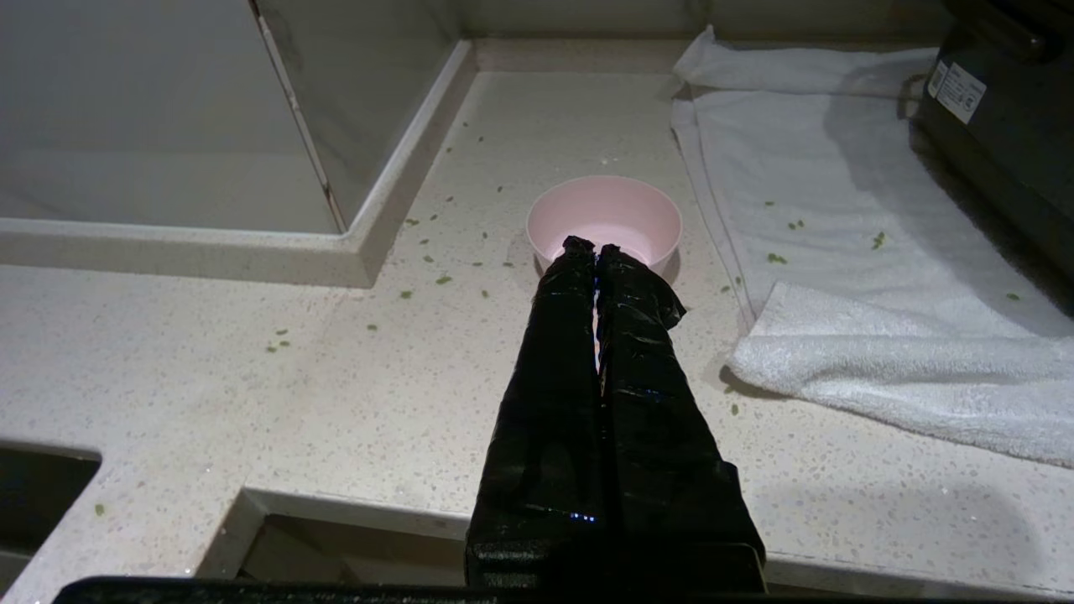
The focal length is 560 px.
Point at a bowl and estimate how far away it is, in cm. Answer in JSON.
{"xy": [604, 210], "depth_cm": 46.3}
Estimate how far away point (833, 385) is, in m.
0.34
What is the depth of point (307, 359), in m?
0.40
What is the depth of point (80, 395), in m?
0.39
